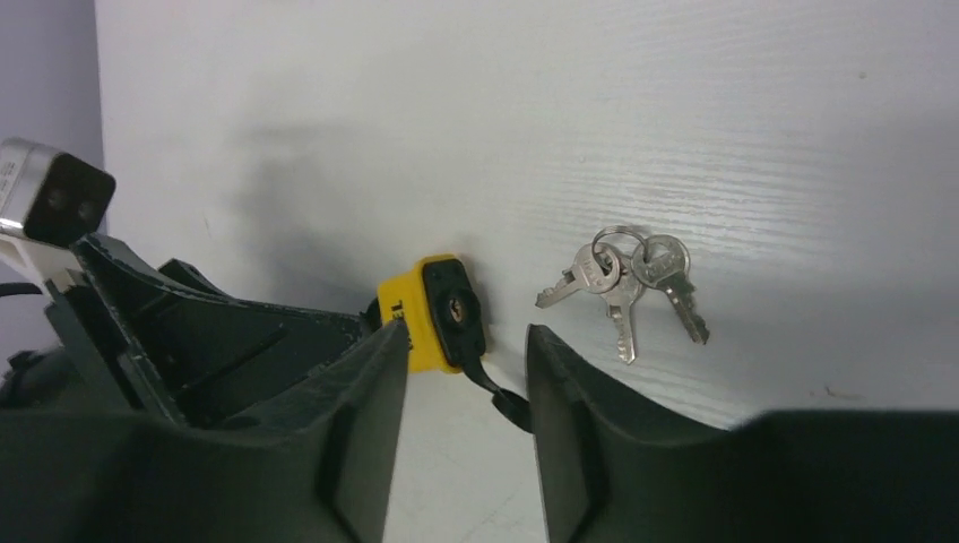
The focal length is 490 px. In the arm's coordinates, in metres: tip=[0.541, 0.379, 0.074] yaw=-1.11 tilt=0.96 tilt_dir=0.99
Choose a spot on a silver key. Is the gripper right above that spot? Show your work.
Silver key: at (587, 277)
Where the gripper would land: (551, 307)
Error right in the image ≈ 0.015 m
Error up in the image ≈ 0.013 m
Image right, in the arm's axes = (cos(yaw), sin(yaw)) = (cos(-1.11), sin(-1.11)) = (0.445, -0.896)
Image up, in the arm's axes = (-sin(yaw), cos(yaw)) = (0.896, 0.445)
Move = error right × image right + error up × image up = 0.015 × (0.445, -0.896) + 0.013 × (0.896, 0.445) = (0.018, -0.008) m
Goal = tip + move = (0.541, 0.379) + (0.018, -0.008) = (0.559, 0.371) m
Distance to move = √(0.018² + (-0.008)²) = 0.01970 m
Lined up (within 0.02 m)? 0.01970 < 0.02, so yes
